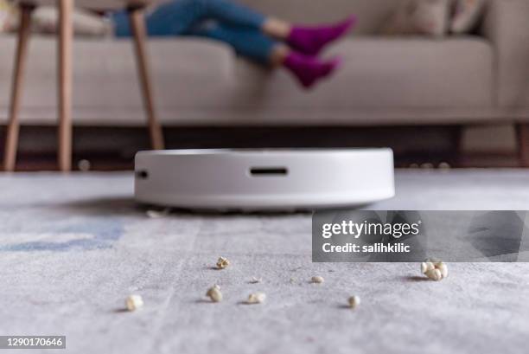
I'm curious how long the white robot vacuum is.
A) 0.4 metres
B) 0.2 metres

A

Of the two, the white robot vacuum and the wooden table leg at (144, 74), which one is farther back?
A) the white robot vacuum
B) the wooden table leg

B

